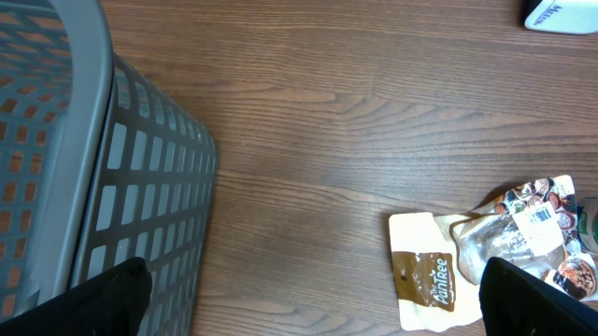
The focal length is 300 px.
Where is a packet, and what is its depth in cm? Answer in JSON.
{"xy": [519, 230], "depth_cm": 33.3}
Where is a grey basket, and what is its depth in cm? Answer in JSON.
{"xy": [108, 159], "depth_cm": 16.5}
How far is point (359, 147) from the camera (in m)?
0.395
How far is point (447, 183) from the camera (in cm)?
38.1
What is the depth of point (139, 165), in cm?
20.1
